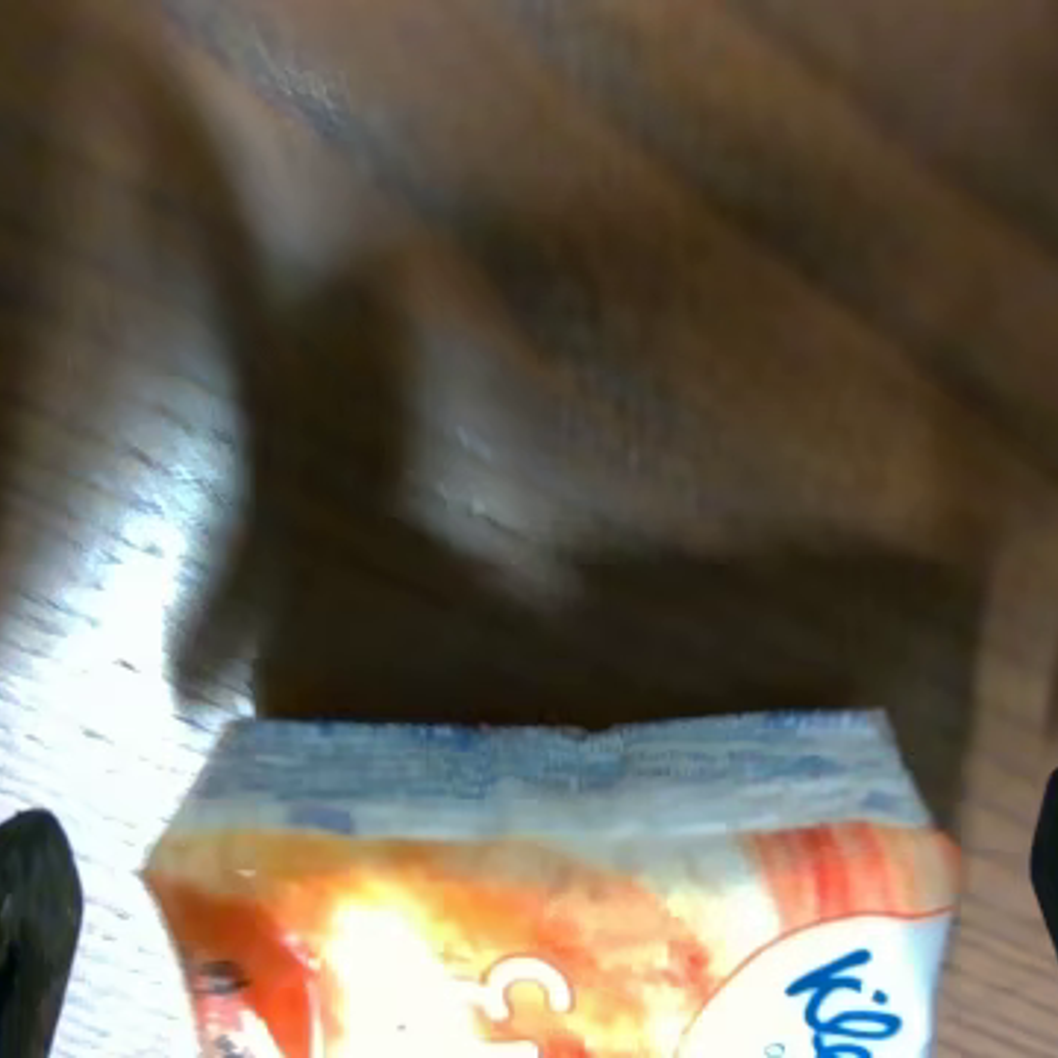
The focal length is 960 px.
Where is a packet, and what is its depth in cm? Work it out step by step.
Location: (650, 891)
Endpoints: (148, 884), (956, 884)
Size in pixels = 956 - 148 = 808 px
Physical size ≈ 7.1 cm
Distance from the camera = focal length · physical size / size in pixels = 960 · 7.1 / 808 = 8.4 cm
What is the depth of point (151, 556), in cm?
10.4
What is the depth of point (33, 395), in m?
0.097
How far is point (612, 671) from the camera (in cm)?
10.7
